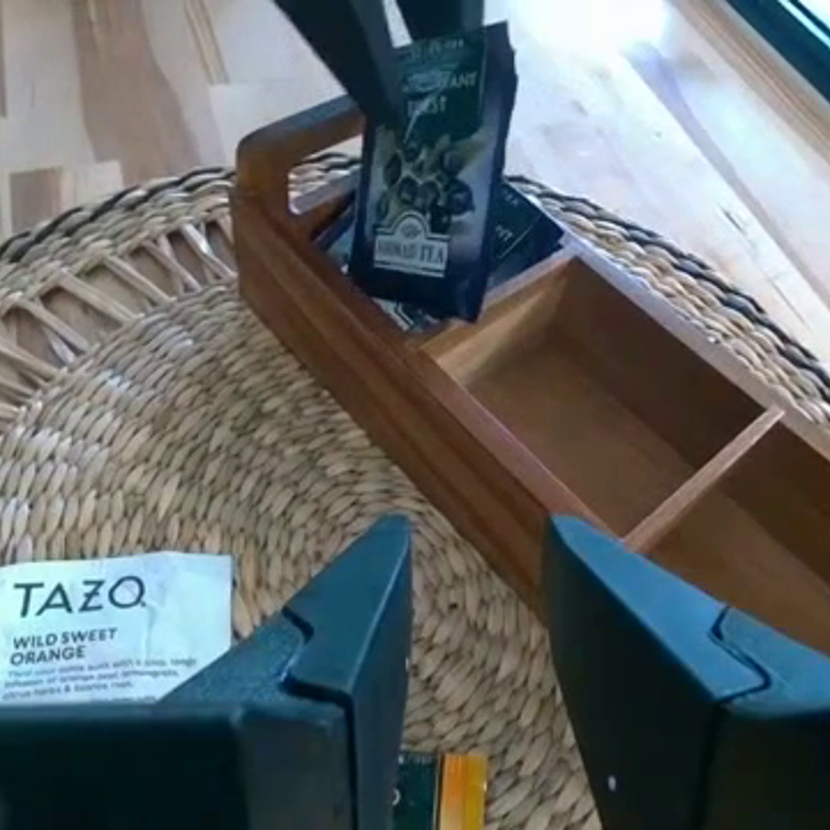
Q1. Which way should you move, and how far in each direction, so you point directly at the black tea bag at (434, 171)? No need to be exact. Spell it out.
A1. one centimetre left / five centimetres up

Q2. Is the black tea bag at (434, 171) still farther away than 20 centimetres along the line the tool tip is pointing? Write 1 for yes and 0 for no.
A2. 0

